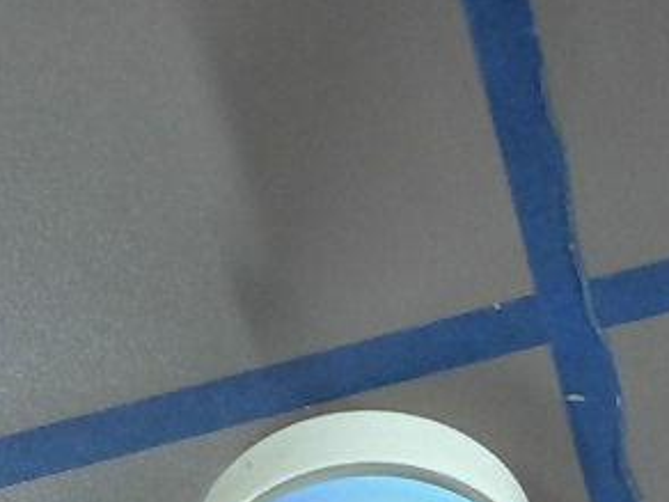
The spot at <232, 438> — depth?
around 196 millimetres

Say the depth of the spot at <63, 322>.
around 186 millimetres

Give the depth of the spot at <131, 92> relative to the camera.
around 169 millimetres

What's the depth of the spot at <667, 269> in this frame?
around 185 millimetres

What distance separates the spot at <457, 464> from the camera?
around 187 millimetres

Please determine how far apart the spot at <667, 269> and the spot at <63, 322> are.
around 104 millimetres

